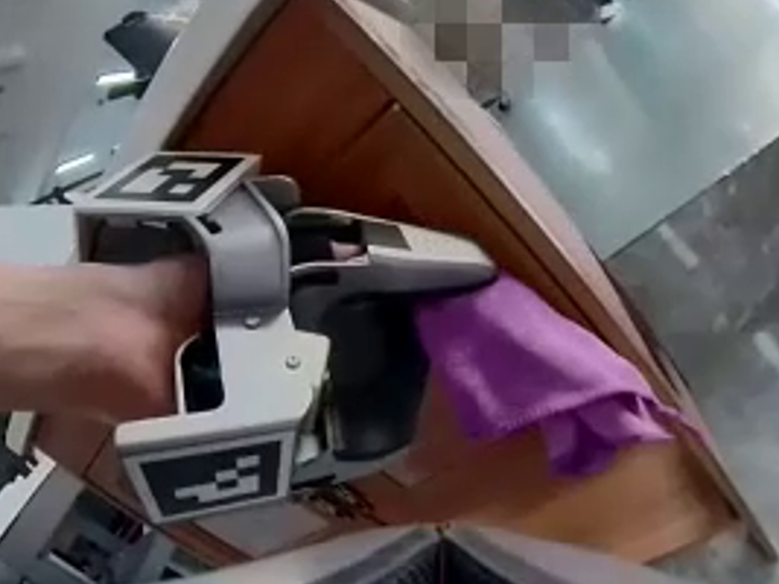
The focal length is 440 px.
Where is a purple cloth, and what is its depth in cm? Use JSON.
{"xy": [520, 363], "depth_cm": 20.7}
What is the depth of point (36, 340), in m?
0.126
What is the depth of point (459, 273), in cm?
21.3
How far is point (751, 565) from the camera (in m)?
0.493
